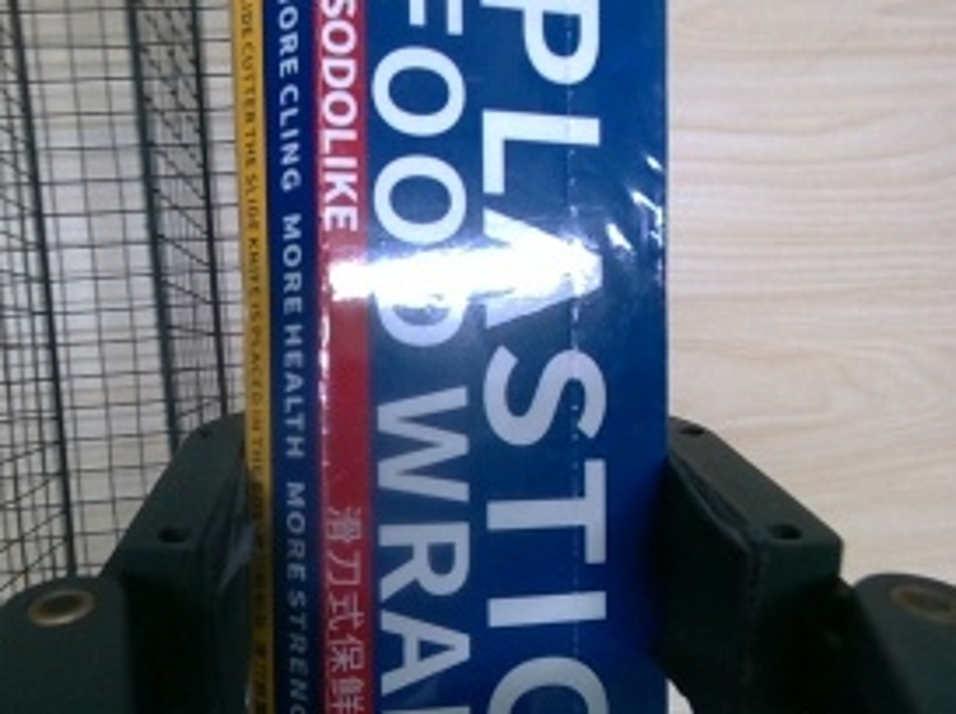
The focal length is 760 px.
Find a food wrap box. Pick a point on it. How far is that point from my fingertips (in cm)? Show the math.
Where the fingertips would meet: pixel (432, 470), depth: about 11.4 cm
Food wrap box: pixel (453, 120), depth: about 7.9 cm
Ahead = object depth - fingertip depth = 7.9 - 11.4 = -3.5 cm
Right of the fingertips: about -0.1 cm
Down from the fingertips: about -3.9 cm
Straight-line distance = sqrt(ahead^2 + right^2 + down^2) = sqrt((-3.5)^2 + (-0.1)^2 + (-3.9)^2) = 5.2 cm
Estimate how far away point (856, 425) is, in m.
0.378
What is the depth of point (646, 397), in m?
0.085
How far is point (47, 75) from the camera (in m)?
0.326
